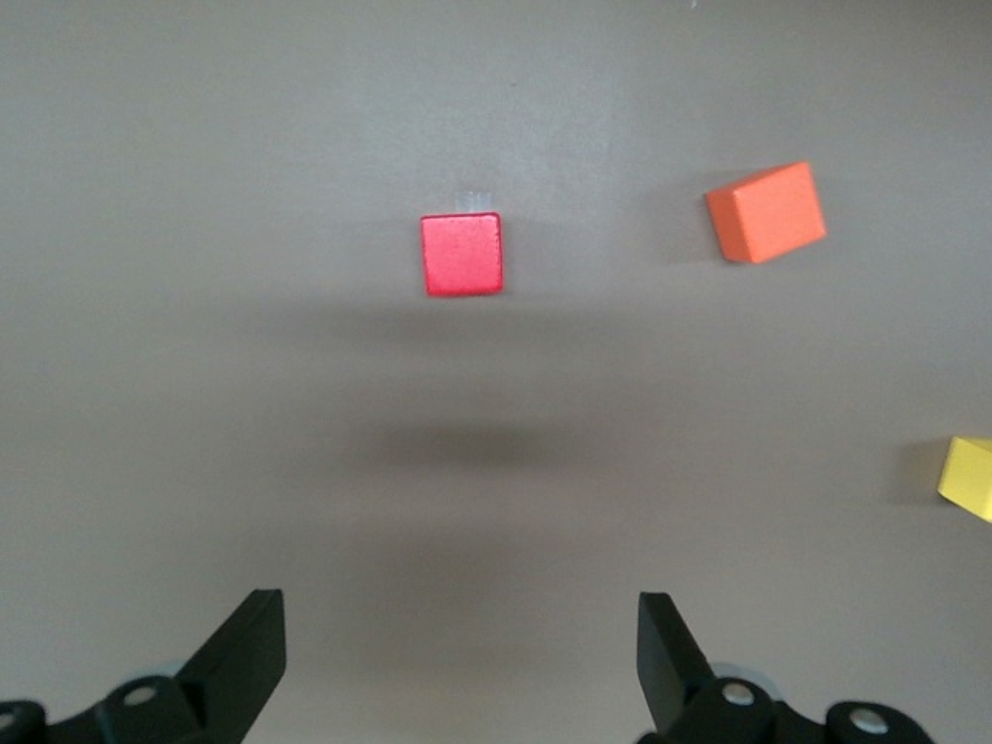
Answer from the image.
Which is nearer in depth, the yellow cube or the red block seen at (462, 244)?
red block

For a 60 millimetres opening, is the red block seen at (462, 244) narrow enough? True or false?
True.

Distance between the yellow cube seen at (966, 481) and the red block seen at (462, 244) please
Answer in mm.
422

